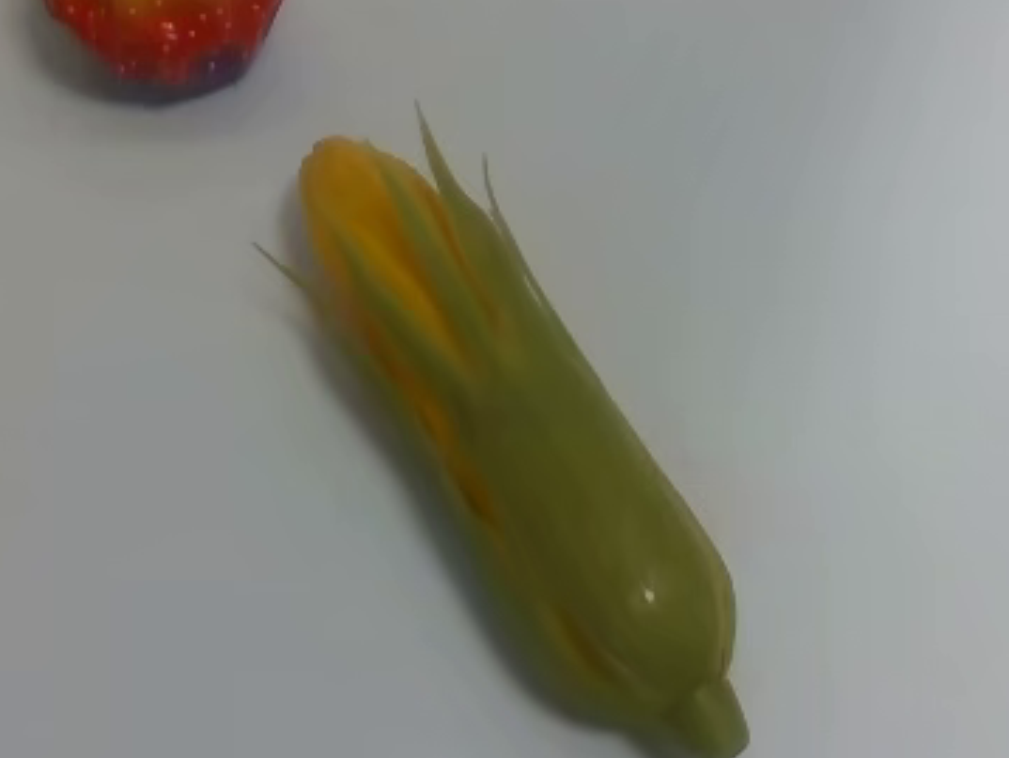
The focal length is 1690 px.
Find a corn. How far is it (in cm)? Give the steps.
Position in the image: (610, 581)
Opposite edges: (449, 498), (609, 398)
Apparent span = sqrt((609 - 449)^2 + (498 - 398)^2) = 189 px
Physical span ≈ 4.4 cm
Depth = focal length * physical span / apparent span = 1690 * 4.4 / 189 = 39.3 cm
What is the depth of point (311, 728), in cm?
38.5
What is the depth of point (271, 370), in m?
0.441
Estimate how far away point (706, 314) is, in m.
0.456
